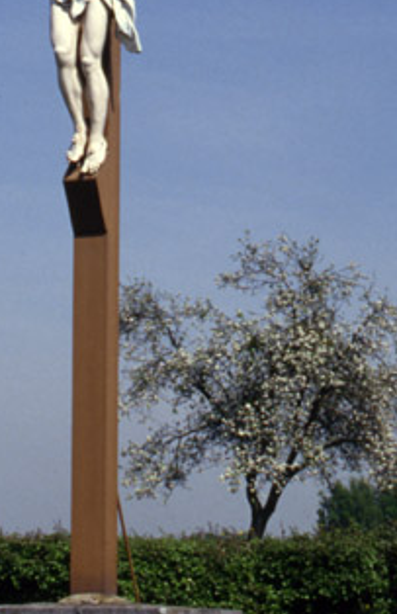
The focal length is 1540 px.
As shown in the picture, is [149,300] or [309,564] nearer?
[309,564]

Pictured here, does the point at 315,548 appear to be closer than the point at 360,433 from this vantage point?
Yes

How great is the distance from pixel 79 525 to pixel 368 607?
394cm

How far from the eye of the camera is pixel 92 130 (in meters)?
6.76

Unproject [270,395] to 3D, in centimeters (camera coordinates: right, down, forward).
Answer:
(142, 176, 3058)

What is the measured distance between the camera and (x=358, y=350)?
3064 cm

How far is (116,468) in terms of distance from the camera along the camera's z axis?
21.7ft

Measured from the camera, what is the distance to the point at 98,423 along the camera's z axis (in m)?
6.57

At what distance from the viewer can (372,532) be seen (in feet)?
34.2

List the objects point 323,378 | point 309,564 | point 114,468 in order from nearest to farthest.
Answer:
1. point 114,468
2. point 309,564
3. point 323,378

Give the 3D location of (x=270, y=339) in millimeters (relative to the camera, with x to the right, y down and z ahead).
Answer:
(1424, 638, 30562)

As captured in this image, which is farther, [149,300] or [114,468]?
[149,300]

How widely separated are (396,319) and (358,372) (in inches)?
63.1

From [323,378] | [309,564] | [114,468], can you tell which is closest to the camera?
[114,468]

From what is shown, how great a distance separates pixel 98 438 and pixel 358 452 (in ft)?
81.0

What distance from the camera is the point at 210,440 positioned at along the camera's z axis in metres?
31.4

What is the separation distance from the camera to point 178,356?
31.2 meters

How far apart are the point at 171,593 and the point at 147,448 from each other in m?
21.4

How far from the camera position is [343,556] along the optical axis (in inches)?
397

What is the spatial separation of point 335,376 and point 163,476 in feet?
13.5

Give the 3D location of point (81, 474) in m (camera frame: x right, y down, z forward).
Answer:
(-0.50, 0.71, 6.56)

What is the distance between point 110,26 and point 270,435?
24.0 meters

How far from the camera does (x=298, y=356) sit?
98.9 ft
